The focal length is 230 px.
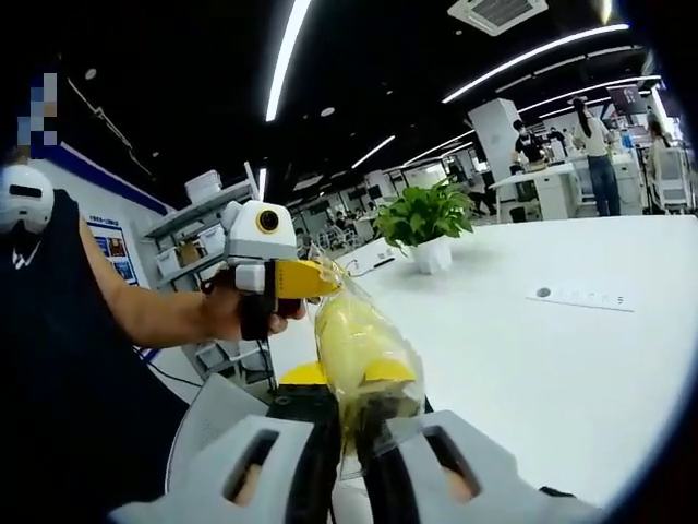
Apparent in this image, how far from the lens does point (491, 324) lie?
16.05 inches

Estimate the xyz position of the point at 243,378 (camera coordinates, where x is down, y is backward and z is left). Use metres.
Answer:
(0.853, -1.335, 0.754)

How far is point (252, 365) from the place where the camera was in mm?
1227

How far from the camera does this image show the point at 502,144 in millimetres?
3929

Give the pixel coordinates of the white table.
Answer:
(545, 360)

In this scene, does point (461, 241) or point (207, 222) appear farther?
point (207, 222)

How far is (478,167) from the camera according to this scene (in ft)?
15.664

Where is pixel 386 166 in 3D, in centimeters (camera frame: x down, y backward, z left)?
(-232.8, -550.7, -92.2)

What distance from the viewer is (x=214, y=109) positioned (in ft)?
6.332

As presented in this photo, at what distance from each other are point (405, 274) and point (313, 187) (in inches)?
203.25

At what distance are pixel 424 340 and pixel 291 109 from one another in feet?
11.159

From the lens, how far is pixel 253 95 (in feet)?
6.720

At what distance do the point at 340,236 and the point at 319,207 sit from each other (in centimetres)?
91.7

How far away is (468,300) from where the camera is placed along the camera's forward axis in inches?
21.18

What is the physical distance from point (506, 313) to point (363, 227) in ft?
17.680

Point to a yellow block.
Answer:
(347, 341)

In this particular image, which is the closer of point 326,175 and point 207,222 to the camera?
point 207,222

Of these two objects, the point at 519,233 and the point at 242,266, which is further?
the point at 519,233

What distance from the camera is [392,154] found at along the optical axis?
5323mm
